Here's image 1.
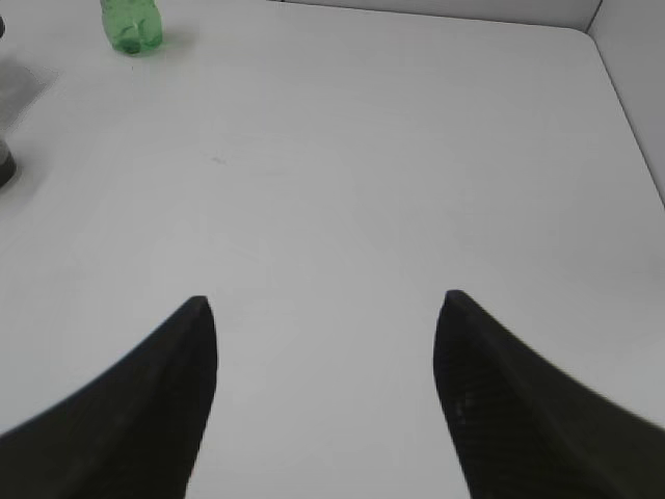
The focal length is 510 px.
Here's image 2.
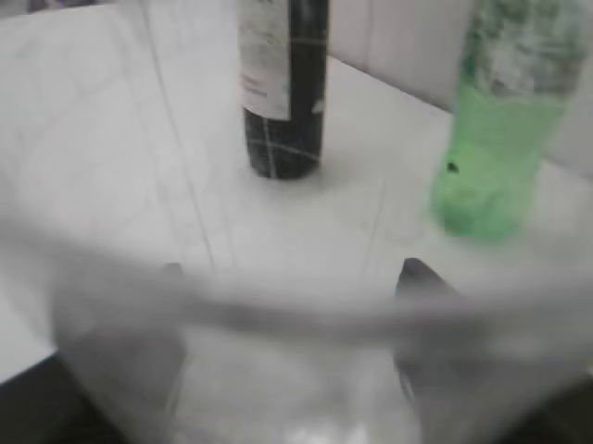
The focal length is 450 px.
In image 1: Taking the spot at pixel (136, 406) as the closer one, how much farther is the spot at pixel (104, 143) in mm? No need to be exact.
My estimate is 403 mm.
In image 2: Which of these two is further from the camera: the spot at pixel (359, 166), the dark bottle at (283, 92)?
The spot at pixel (359, 166) is deeper.
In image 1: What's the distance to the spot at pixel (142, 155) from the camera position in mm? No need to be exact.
Around 470 mm.
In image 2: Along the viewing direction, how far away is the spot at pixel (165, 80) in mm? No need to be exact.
Roughly 480 mm from the viewpoint.
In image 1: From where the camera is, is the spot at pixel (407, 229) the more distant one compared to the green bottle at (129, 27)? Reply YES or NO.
NO
